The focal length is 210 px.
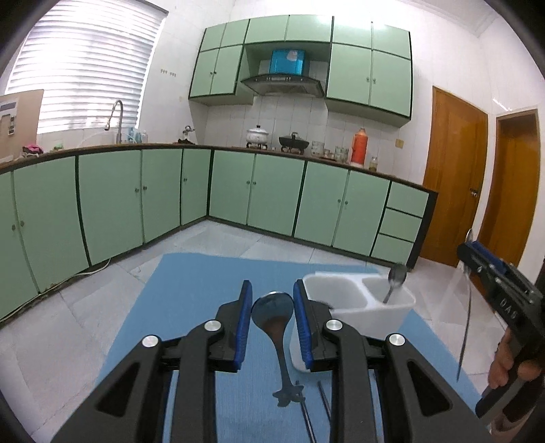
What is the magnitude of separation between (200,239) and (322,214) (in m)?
1.066

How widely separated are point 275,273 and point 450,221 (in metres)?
2.473

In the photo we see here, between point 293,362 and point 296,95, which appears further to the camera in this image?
point 296,95

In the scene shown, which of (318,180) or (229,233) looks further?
(229,233)

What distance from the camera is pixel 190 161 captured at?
1.664m

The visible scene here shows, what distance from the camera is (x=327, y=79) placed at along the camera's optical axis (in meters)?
1.440

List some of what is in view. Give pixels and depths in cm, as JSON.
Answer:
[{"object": "holder", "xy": [363, 321], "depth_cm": 20.5}, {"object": "dark spoon", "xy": [274, 315], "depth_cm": 11.6}, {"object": "blue mat", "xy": [191, 290], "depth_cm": 36.0}]

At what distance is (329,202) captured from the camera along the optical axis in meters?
1.704

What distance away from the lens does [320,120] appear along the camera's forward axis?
1.974 meters

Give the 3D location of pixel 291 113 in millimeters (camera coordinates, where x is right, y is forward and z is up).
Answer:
(200, 2050, 1313)

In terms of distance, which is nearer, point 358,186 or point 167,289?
point 167,289

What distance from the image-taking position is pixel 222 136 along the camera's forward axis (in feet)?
7.821

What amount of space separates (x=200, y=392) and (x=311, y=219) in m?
1.806

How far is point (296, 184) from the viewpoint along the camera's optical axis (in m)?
1.757

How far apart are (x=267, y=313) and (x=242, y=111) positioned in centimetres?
261.1

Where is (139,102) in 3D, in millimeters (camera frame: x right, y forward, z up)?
(-1244, 1358, 1210)

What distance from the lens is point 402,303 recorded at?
23.2cm

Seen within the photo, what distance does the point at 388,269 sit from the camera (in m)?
1.643
